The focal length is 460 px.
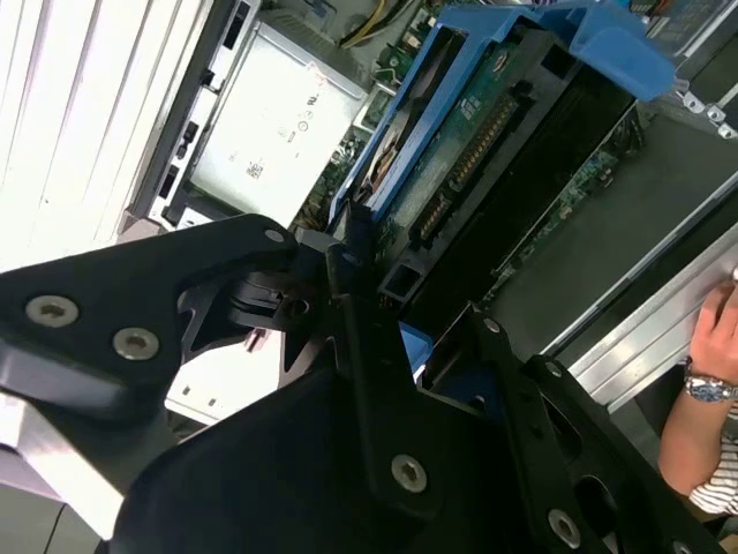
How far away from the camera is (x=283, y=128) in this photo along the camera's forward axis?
11.86 inches

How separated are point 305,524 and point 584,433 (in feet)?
0.241

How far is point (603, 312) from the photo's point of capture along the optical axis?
0.357 metres

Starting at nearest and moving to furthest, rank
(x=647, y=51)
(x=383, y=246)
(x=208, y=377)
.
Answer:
1. (x=647, y=51)
2. (x=383, y=246)
3. (x=208, y=377)

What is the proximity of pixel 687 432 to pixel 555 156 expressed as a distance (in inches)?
29.87

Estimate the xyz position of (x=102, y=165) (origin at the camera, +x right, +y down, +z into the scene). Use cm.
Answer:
(-28.2, -11.5, 48.1)

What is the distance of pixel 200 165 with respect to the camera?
314mm

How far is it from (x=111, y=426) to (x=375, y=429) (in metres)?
0.039

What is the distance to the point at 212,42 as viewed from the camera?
26.5cm

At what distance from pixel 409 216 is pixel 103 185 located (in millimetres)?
477

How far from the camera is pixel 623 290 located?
0.350 m

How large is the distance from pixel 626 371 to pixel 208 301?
66.1 cm

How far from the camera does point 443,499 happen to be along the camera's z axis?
66mm

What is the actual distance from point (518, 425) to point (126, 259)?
0.080 meters

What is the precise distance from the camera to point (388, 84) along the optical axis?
0.401 m

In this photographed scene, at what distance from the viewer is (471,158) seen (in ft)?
0.375

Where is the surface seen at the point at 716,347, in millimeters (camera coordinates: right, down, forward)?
(420, 90, 543)

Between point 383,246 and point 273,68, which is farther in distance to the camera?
point 273,68

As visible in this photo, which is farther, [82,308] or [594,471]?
[594,471]

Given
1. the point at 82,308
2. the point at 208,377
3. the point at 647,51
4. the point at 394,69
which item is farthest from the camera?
the point at 208,377

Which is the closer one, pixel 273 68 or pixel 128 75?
pixel 273 68

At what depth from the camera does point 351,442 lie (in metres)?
0.070

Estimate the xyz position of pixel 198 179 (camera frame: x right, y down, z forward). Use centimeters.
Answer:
(-11.8, -6.6, 32.0)
